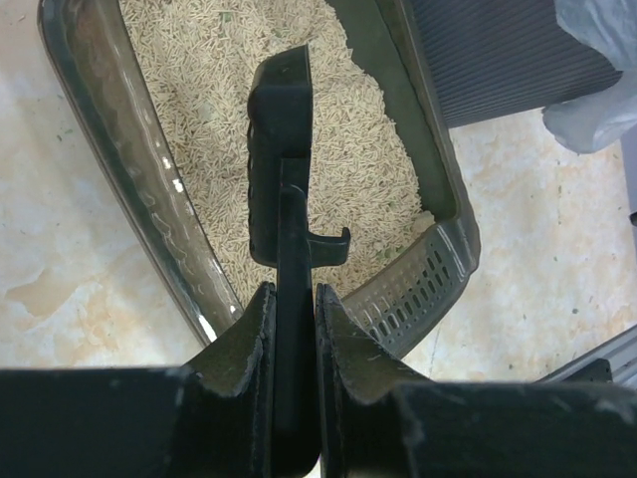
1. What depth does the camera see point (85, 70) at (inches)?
Approximately 9.1 in.
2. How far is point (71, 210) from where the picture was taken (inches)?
Somewhere near 11.6 in.
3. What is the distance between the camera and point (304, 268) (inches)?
I'd say 5.6 in.
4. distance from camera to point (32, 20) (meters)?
0.284 m.
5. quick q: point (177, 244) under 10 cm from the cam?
no
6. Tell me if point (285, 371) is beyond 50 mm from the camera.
yes
